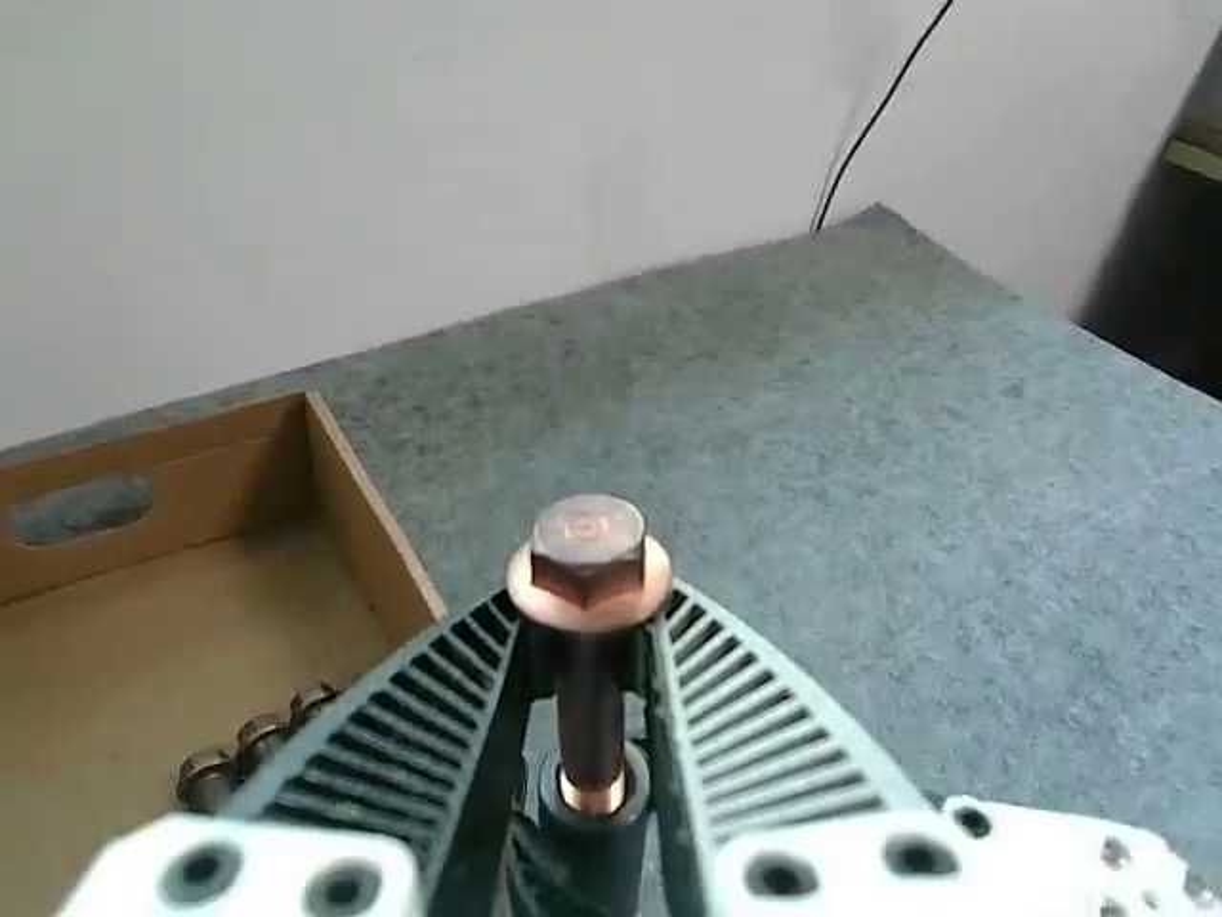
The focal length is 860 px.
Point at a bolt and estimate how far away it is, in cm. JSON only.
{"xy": [205, 774], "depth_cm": 28.1}
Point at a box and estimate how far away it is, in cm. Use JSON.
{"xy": [256, 572], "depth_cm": 36.6}
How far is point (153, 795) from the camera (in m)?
0.286
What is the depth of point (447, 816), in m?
0.083
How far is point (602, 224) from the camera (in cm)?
55.1
